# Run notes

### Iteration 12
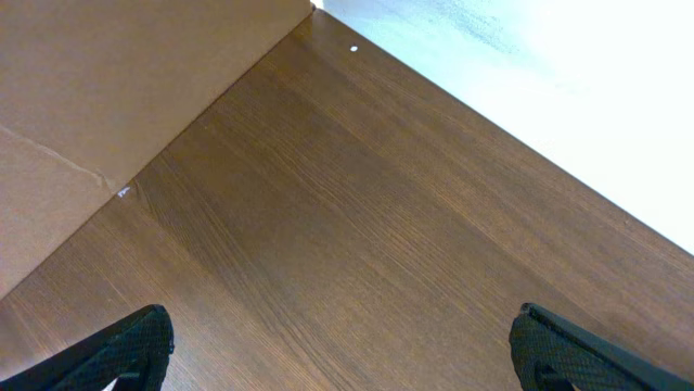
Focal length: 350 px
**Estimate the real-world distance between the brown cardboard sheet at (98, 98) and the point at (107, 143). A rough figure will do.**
7 centimetres.


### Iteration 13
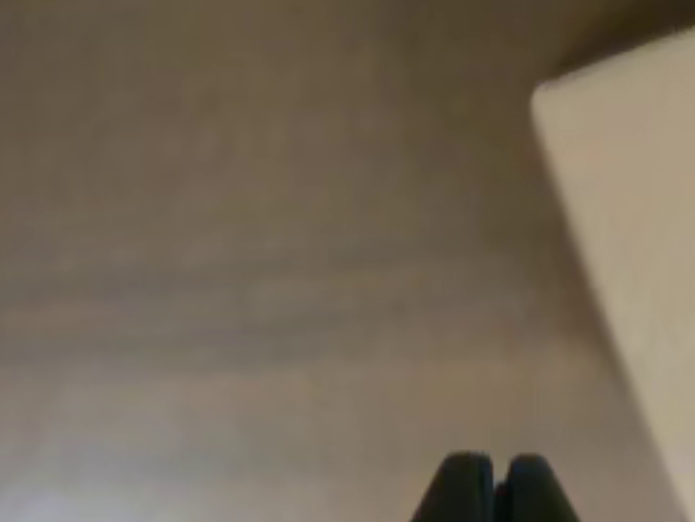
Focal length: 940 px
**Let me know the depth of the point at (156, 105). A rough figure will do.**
39 centimetres.

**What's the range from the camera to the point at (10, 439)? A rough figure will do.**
42 centimetres.

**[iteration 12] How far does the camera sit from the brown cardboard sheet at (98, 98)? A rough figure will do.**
40 centimetres.

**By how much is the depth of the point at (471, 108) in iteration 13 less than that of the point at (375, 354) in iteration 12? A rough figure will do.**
6 centimetres.

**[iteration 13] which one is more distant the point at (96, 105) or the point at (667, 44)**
The point at (96, 105).

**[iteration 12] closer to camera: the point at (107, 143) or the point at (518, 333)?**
The point at (518, 333).

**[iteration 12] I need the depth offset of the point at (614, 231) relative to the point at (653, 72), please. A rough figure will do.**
15 centimetres.

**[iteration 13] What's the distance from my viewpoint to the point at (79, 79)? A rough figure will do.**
40 centimetres.

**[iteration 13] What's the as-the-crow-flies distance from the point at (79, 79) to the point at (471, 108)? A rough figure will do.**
16 centimetres.

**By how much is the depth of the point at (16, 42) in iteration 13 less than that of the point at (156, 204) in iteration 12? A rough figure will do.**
10 centimetres.

